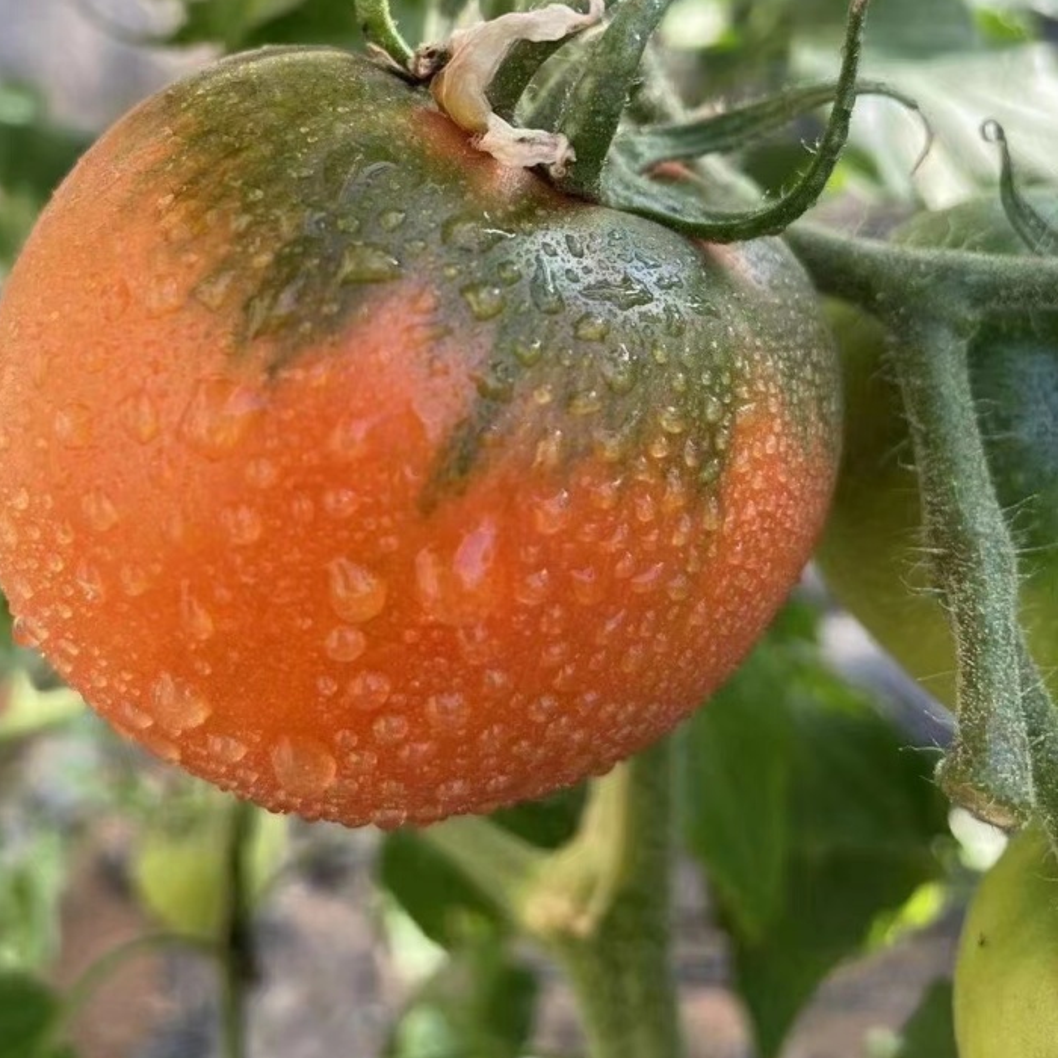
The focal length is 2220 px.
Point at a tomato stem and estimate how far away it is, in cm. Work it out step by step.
Location: (965, 572)
Opposite edges: (931, 321), (1008, 824)
Apparent size = sqrt((1008 - 931)^2 + (824 - 321)^2) = 509 px
Physical size ≈ 4.2 cm
Depth = focal length * physical size / apparent size = 2220 * 4.2 / 509 = 18.3 cm
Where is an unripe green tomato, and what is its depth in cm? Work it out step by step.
Location: (203, 872)
Opposite edges: (139, 897), (284, 838)
Apparent size = sqrt((284 - 139)^2 + (897 - 838)^2) = 157 px
Physical size ≈ 3.2 cm
Depth = focal length * physical size / apparent size = 2220 * 3.2 / 157 = 45.2 cm
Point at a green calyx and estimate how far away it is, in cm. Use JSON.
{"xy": [599, 64], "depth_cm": 17.1}
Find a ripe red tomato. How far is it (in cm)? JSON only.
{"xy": [387, 449], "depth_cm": 16.4}
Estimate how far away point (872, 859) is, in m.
0.365
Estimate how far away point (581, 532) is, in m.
0.167
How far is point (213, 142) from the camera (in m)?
0.176
